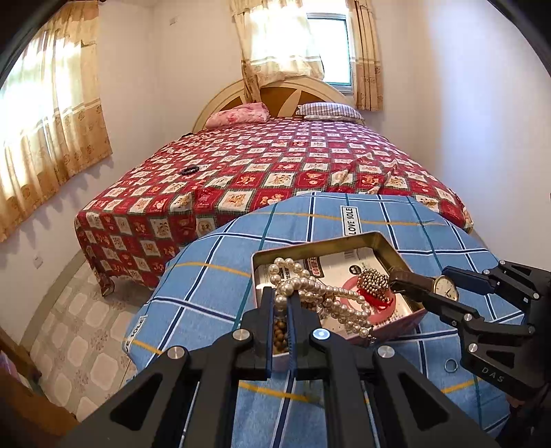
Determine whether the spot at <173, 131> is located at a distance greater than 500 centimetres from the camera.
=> nope
